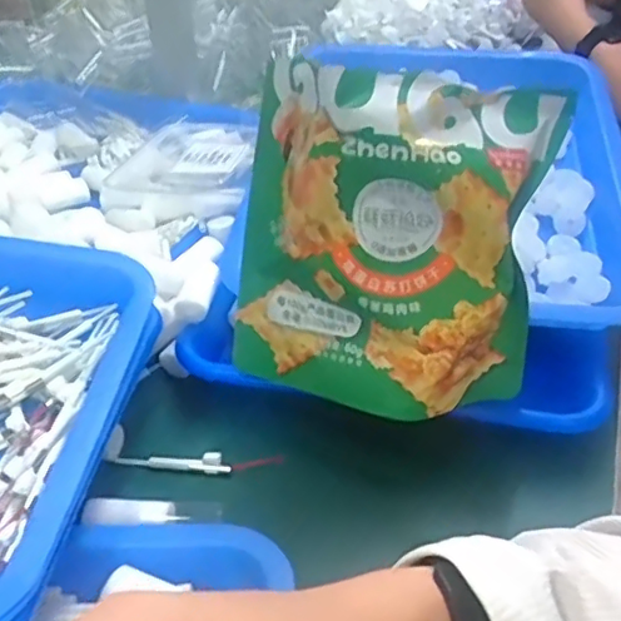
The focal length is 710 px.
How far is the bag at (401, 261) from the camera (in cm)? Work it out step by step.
Opposite edges: (426, 70), (367, 413)
Real size ~ 17.0 cm
Apparent size = sqrt((426 - 367)**2 + (413 - 70)**2) = 348 px
Distance from the camera = focal length * real size / apparent size = 710 * 17.0 / 348 = 34.7 cm
